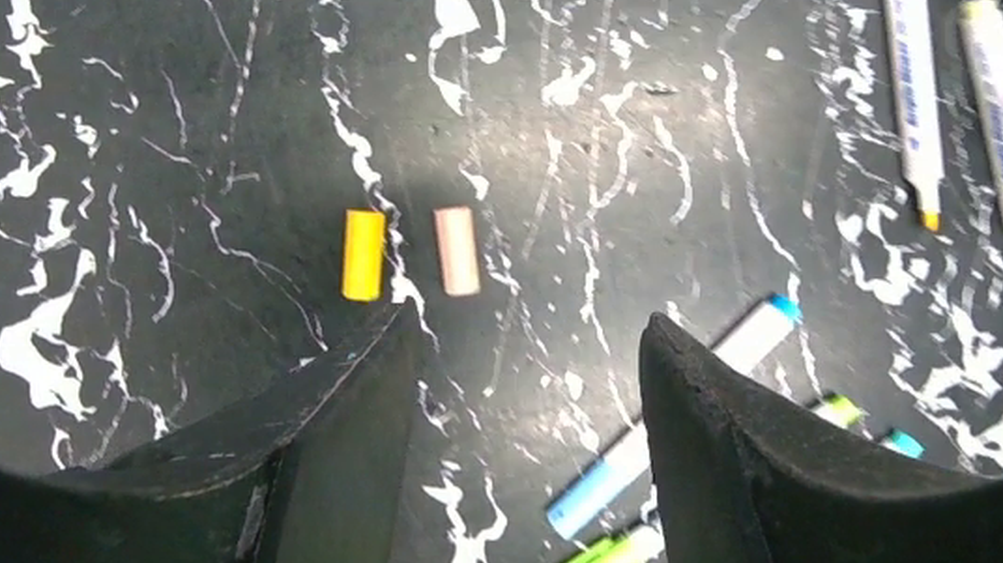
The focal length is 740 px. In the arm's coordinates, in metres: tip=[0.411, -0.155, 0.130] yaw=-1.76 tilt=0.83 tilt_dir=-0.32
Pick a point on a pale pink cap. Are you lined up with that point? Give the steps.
Pale pink cap: at (455, 249)
Spot straight below the gripper: (485, 266)
Offset right in the picture ≈ -0.012 m
Offset up in the picture ≈ 0.007 m
Picture right, in the arm's axes = (cos(yaw), sin(yaw)) = (cos(-1.76), sin(-1.76)) = (-0.188, -0.982)
Picture up, in the arm's axes = (-sin(yaw), cos(yaw)) = (0.982, -0.188)
Move = offset right · picture right + offset up · picture up = -0.012 · (-0.188, -0.982) + 0.007 · (0.982, -0.188) = (0.009, 0.010) m
New position = tip + move = (0.411, -0.155) + (0.009, 0.010) = (0.420, -0.145) m
Distance to move = √(0.009² + 0.010²) = 0.013 m
Lined up (within 0.02 m)? 0.013 < 0.02, so yes
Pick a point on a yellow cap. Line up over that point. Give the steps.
Yellow cap: at (363, 253)
Spot straight below the gripper: (485, 266)
Offset right in the picture ≈ -0.043 m
Offset up in the picture ≈ 0.006 m
Picture right, in the arm's axes = (cos(yaw), sin(yaw)) = (cos(-1.76), sin(-1.76)) = (-0.188, -0.982)
Picture up, in the arm's axes = (-sin(yaw), cos(yaw)) = (0.982, -0.188)
Move = offset right · picture right + offset up · picture up = -0.043 · (-0.188, -0.982) + 0.006 · (0.982, -0.188) = (0.014, 0.041) m
New position = tip + move = (0.411, -0.155) + (0.014, 0.041) = (0.425, -0.114) m
Distance to move = √(0.014² + 0.041²) = 0.043 m
Lined up already (within 0.02 m)? 0.043 ≥ 0.02, so no
